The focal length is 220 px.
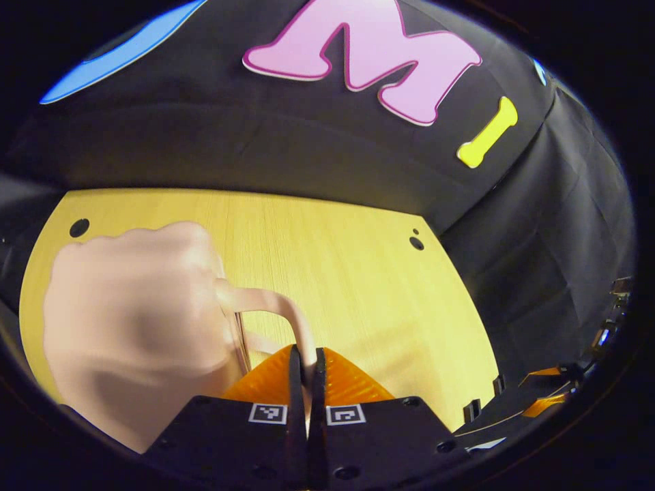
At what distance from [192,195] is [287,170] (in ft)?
0.763

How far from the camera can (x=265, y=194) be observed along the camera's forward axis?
0.496m

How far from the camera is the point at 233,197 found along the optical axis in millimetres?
475

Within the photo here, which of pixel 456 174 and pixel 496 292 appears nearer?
pixel 456 174

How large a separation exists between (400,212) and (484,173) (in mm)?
362

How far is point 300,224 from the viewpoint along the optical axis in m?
0.514

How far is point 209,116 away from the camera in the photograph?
24.1 cm

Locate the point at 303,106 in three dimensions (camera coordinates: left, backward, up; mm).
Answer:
(34, -277, 244)

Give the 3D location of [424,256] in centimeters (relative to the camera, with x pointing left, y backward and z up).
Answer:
(-30.7, -65.1, -3.9)

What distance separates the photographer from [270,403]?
0.066 m

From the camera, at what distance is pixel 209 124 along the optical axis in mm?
255

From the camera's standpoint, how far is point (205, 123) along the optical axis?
25.0cm

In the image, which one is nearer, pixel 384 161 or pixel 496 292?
pixel 384 161

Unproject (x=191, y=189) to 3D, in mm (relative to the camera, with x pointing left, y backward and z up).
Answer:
(317, -434, 151)

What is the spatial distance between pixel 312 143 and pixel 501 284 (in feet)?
3.188

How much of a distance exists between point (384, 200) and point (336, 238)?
213mm

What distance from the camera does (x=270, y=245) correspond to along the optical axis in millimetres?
449

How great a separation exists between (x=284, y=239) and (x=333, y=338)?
0.254 m

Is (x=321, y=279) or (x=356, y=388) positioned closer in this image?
(x=356, y=388)

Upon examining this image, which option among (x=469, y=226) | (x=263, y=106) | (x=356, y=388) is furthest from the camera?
(x=469, y=226)

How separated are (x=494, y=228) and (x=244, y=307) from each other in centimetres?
101.4

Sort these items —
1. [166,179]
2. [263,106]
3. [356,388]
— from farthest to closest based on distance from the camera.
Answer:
[166,179] > [263,106] > [356,388]

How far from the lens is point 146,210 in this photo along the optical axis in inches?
13.96
